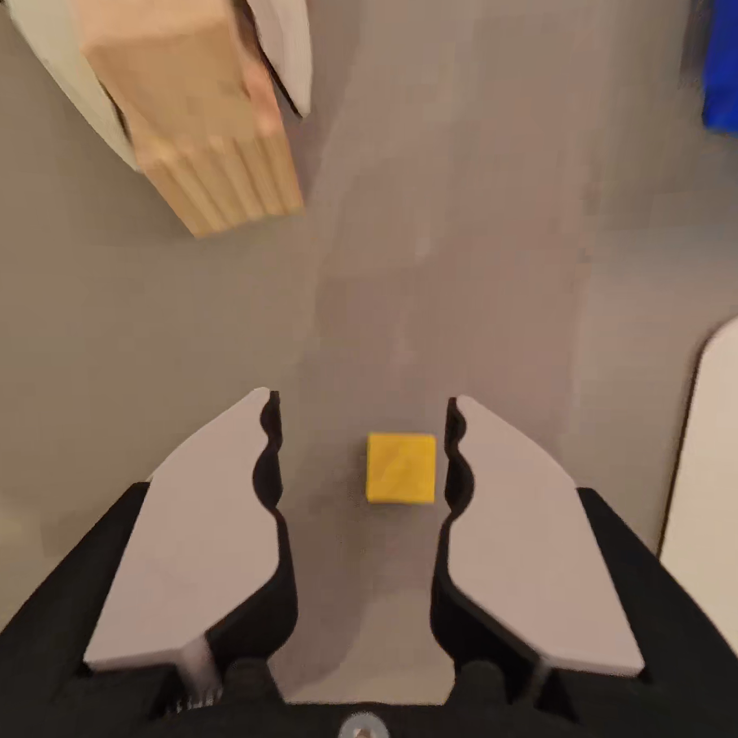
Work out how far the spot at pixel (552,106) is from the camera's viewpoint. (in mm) 224 mm.
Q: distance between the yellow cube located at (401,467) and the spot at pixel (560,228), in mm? 131 mm.
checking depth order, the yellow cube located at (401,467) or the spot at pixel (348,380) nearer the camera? The yellow cube located at (401,467).
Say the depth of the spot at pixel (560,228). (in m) 0.213 m.
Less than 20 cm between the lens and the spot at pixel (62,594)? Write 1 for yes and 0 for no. 1
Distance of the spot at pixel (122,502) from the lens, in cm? 8.4 cm.
